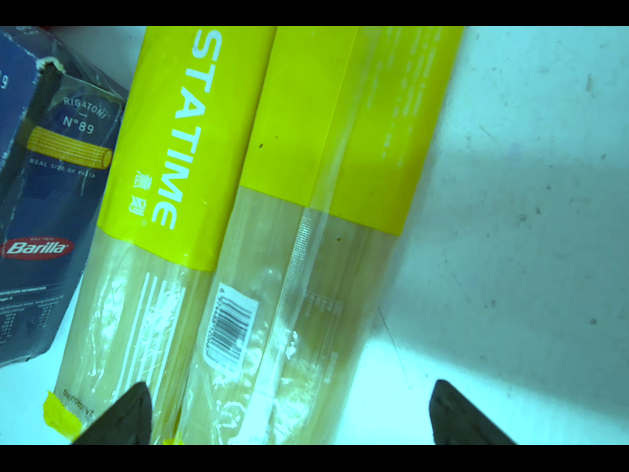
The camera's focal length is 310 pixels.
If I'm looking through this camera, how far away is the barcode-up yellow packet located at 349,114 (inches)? Its depth is about 5.1 inches.
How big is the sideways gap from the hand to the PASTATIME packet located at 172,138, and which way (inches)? Looks like 2.2 inches to the left.
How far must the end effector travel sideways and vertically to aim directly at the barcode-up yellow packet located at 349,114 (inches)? I'd say 1.1 inches to the right and 2.6 inches up.
